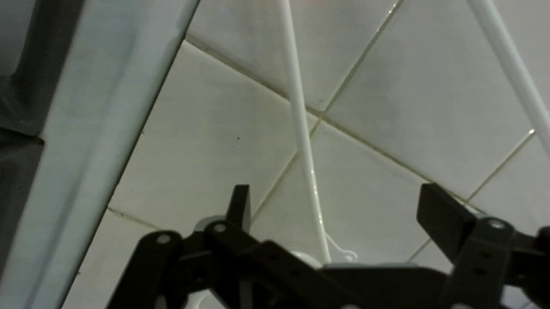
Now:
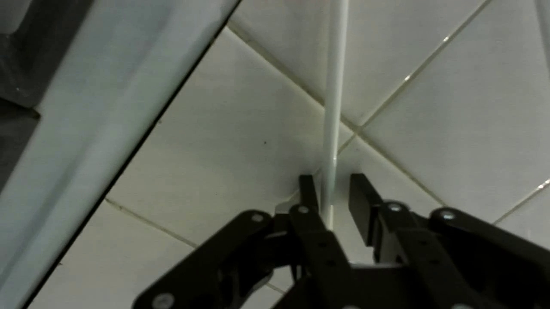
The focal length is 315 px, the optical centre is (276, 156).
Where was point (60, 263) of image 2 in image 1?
[79, 272]
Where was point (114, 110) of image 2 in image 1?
[104, 128]
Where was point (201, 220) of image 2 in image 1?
[196, 218]
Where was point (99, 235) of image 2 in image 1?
[108, 243]
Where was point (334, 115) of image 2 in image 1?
[299, 105]
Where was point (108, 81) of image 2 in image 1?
[95, 103]
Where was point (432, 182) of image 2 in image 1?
[405, 155]
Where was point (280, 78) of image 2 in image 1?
[241, 78]
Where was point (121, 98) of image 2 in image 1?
[108, 117]
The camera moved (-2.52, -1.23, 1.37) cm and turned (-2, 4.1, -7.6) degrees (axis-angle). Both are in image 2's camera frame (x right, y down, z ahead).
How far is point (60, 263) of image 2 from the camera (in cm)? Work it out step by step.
Match in image 1: (79, 272)
Lens distortion: small
Corrected for the turn = (79, 272) rotated by (2, -4.1, 7.6) degrees = (35, 236)
Parallax in y = 236 - 263 = -27 px
Pixels from centre = 236 - 156 = 80 px
Depth = (focal length · move down - pixels from centre · move ahead) / parallax = (315 · (-1.23) - 80 · 1.37) / (-27) = (-387.45 - 109.6) / (-27) = -497.05 / (-27) = 18.4 cm
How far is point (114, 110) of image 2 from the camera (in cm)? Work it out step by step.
Match in image 1: (104, 128)
Lens distortion: small
Corrected for the turn = (104, 128) rotated by (2, -4.1, 7.6) degrees = (79, 90)
Parallax in x = 79 - 114 = -35 px
Pixels from centre = 79 - 276 = -197 px
Depth = (focal length · move right - pixels from centre · move ahead) / parallax = (315 · (-2.52) - (-197) · 1.37) / (-35) = (-793.8 - (-269.89)) / (-35) = -523.91 / (-35) = 15.0 cm
